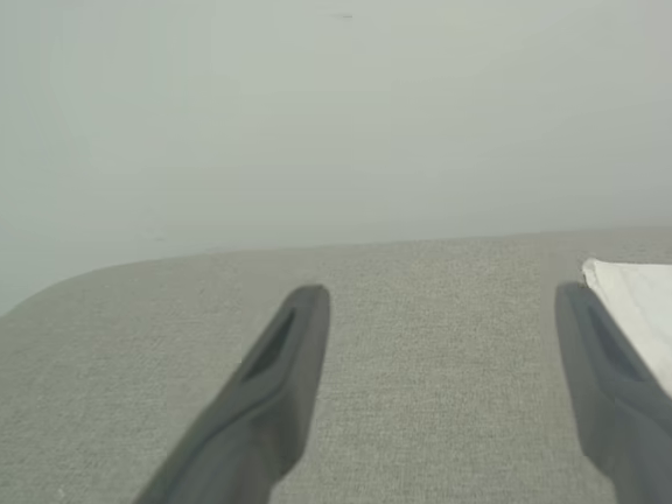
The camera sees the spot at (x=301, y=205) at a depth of 27 inches.
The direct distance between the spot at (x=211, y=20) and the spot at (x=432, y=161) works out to 10 inches.
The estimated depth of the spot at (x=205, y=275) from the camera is 19 inches.
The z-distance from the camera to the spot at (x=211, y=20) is 24 inches.
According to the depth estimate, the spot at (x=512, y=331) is 12 inches from the camera.
